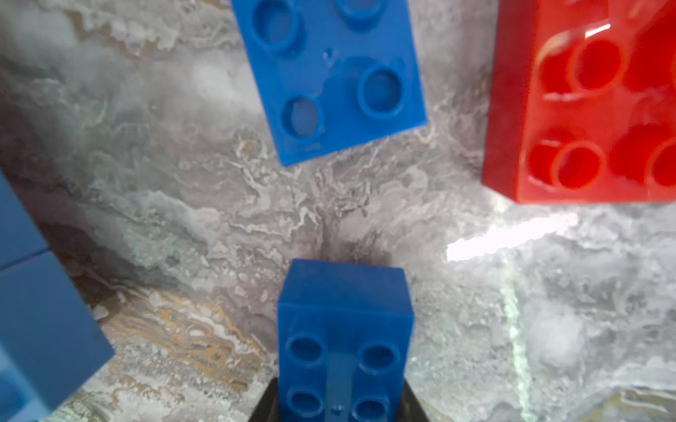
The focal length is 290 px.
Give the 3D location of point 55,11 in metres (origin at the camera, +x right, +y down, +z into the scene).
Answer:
(-0.074, -0.049, 0.078)

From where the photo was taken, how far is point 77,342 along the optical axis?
0.240ft

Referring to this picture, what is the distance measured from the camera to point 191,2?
7.5 cm

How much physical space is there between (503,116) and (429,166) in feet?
0.066

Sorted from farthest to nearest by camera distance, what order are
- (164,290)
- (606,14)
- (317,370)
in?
(164,290) > (317,370) > (606,14)

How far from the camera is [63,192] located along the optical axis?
91 mm

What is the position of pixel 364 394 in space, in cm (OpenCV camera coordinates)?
(0.7, 4.3, 7.2)

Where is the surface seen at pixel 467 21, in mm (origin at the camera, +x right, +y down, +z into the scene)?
(30, -42, 71)

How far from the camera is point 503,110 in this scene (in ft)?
0.217

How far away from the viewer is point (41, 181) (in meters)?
0.091

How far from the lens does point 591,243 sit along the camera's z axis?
0.265 ft

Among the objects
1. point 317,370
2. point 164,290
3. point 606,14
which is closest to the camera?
point 606,14

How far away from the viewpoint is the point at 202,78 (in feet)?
0.259

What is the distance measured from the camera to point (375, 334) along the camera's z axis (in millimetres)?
70

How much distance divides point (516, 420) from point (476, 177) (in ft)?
0.269

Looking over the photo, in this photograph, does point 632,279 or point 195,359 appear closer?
point 632,279

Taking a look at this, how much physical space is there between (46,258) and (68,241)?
28 millimetres

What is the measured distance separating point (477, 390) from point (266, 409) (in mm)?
70

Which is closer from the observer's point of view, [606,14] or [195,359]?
[606,14]

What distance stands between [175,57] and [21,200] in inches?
2.75

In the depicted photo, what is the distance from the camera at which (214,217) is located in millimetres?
89

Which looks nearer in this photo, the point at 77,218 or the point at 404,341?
the point at 404,341
